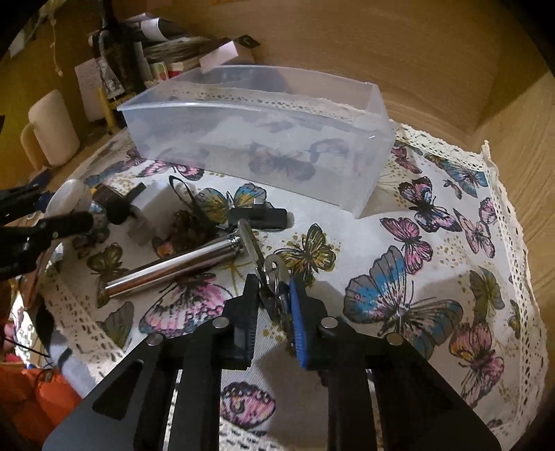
In the real scene, the spot at x=121, y=160 and the spot at x=219, y=144 are separated by 16.5 centimeters, point to point.
The estimated depth of the spot at x=167, y=342 from the camera is 6.5 centimeters.
The distance from the camera to the spot at x=292, y=54 is 27.9 centimeters.
Between the spot at x=292, y=54 and the spot at x=167, y=342, the distance is 41.5 centimeters.
In camera coordinates, the spot at x=228, y=63 has a depth of 26.5 centimeters.
